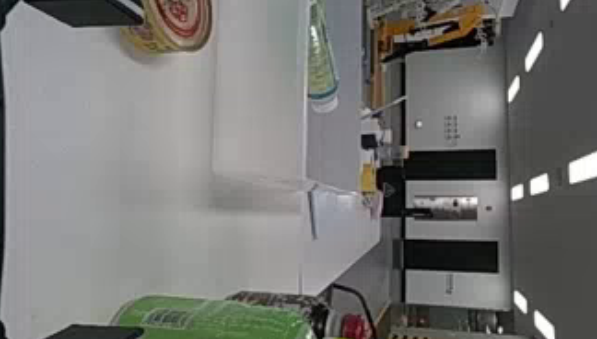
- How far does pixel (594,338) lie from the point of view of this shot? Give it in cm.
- 401.4 cm.
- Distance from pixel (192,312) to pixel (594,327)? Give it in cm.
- 526.0 cm.
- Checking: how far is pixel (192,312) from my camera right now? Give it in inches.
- 9.9 in.
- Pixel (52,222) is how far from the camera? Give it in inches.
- 8.7 in.
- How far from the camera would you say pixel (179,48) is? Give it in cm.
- 29.0 cm.
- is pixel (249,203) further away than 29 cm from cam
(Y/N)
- Y.
